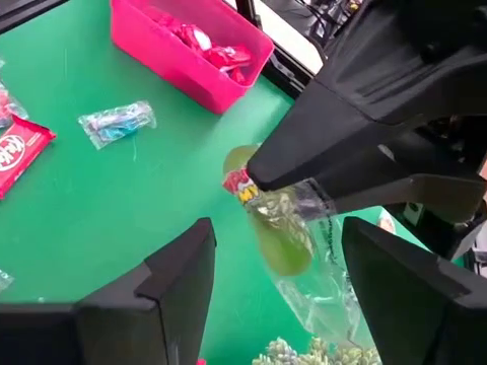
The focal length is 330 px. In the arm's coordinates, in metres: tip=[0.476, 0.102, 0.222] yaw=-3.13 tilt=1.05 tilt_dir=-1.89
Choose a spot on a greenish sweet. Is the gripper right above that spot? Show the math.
Greenish sweet: pixel (279, 233)
Going straight down, the gripper lands at: (277, 237)
Gap right in the picture ≈ -0.008 m
Gap up in the picture ≈ -0.006 m
Picture right, in the arm's axes = (cos(yaw), sin(yaw)) = (cos(-3.13), sin(-3.13)) = (-1.000, -0.012)
Picture up, in the arm's axes = (-sin(yaw), cos(yaw)) = (0.012, -1.000)
Move = gap right * picture right + gap up * picture up = -0.008 * (-1.000, -0.012) + (-0.006) * (0.012, -1.000) = (0.008, 0.006) m
Target = tip + move = (0.476, 0.102) + (0.008, 0.006) = (0.484, 0.108) m
Distance to move = sqrt(0.008^2 + 0.006^2) = 0.010 m
Lined up (within 0.02 m)? 0.010 < 0.02, so yes
